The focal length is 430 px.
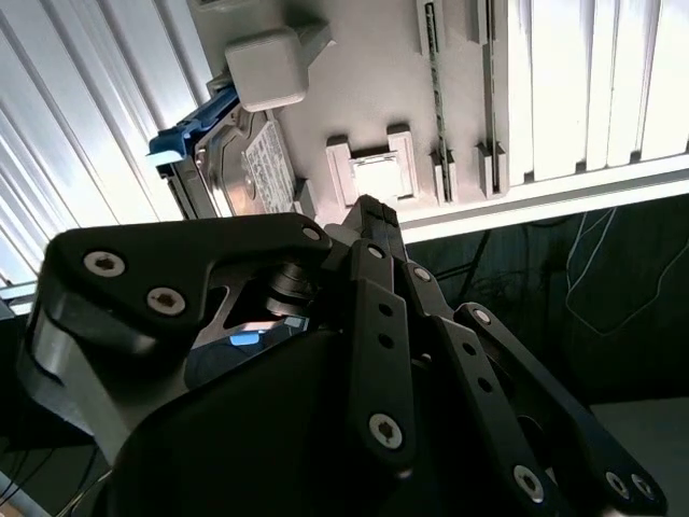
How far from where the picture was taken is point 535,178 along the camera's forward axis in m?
0.343

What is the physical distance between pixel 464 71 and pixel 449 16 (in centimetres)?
3.7

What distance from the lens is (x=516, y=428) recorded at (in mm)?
77

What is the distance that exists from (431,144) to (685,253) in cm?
141.8

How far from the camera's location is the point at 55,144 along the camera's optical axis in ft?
1.150

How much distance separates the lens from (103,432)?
68 millimetres

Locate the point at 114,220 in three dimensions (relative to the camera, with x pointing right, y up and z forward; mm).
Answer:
(-210, 33, 389)

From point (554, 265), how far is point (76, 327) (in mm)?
1483

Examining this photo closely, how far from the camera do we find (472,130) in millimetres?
318

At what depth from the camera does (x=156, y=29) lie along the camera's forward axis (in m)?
0.299

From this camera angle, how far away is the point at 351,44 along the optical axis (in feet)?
0.955

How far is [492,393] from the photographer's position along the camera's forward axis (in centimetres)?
8.3

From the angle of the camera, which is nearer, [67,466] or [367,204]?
[367,204]

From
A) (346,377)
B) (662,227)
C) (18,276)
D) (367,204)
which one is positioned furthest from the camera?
(662,227)

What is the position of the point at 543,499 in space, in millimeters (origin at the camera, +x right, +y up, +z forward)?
(32, -38, 66)

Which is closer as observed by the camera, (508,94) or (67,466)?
(508,94)

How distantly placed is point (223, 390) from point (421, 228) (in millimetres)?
322
